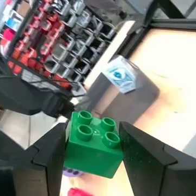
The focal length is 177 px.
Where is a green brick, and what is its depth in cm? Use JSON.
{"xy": [92, 141], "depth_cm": 9.5}
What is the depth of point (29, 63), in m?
2.240
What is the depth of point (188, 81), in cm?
34.0
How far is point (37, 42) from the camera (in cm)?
209.3
